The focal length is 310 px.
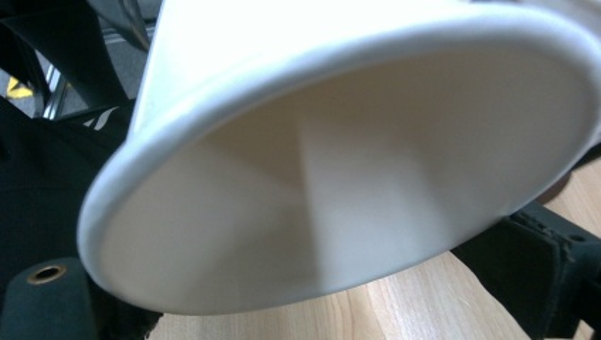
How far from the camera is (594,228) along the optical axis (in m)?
0.19

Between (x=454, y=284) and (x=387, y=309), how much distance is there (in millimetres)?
44

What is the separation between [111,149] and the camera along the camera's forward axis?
0.28 metres

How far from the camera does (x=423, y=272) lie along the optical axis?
189 millimetres

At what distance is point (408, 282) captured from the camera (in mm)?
187

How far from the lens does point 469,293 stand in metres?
0.18

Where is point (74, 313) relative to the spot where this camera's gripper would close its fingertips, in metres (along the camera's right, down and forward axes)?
(-0.046, 0.017, -0.062)

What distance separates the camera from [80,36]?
366 mm

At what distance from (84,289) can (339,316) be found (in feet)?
0.52

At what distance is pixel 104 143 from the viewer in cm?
27.8

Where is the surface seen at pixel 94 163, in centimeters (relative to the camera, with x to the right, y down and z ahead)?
(-16.2, -0.5, 24.1)

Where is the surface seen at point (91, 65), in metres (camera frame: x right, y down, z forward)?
(-0.271, -0.135, 0.397)

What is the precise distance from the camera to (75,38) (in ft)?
1.20

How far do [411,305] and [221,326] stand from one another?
0.11 m

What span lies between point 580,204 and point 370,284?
0.487 ft

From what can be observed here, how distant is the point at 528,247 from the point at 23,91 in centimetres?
126.3

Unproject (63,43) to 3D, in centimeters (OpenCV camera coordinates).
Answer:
(-28.2, -15.1, 36.4)

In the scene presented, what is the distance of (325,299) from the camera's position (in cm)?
18.7
